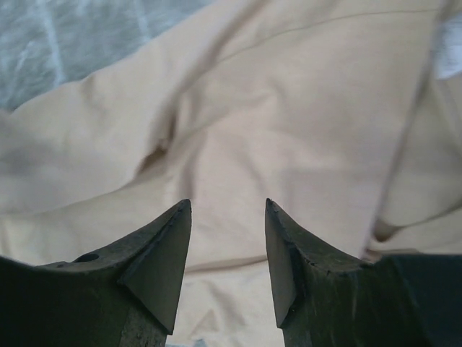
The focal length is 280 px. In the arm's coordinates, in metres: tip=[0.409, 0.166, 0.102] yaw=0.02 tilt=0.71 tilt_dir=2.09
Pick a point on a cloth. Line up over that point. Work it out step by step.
Cloth: pixel (310, 105)
Where the gripper would land: (272, 168)
Offset right in the image: about 0.027 m
Offset up in the image: about 0.049 m
Image right, in the arm's axes = (cos(yaw), sin(yaw)) = (cos(0.02), sin(0.02)) = (1.000, 0.020)
Image up, in the arm's axes = (-sin(yaw), cos(yaw)) = (-0.020, 1.000)
Move = offset right * image right + offset up * image up = 0.027 * (1.000, 0.020) + 0.049 * (-0.020, 1.000) = (0.026, 0.050) m
Target = tip + move = (0.409, 0.166) + (0.026, 0.050) = (0.435, 0.216) m
Length of the move = sqrt(0.026^2 + 0.050^2) = 0.056 m
Lined up to begin with (within 0.02 m)? 0.056 >= 0.02, so no
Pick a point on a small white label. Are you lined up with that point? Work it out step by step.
Small white label: pixel (448, 54)
Where the gripper would land: (272, 168)
Offset right in the image: about 0.106 m
Offset up in the image: about 0.080 m
Image right, in the arm's axes = (cos(yaw), sin(yaw)) = (cos(0.02), sin(0.02)) = (1.000, 0.020)
Image up, in the arm's axes = (-sin(yaw), cos(yaw)) = (-0.020, 1.000)
Move = offset right * image right + offset up * image up = 0.106 * (1.000, 0.020) + 0.080 * (-0.020, 1.000) = (0.104, 0.082) m
Target = tip + move = (0.409, 0.166) + (0.104, 0.082) = (0.513, 0.248) m
Length of the move = sqrt(0.104^2 + 0.082^2) = 0.132 m
Lined up (within 0.02 m)? 0.132 >= 0.02, so no
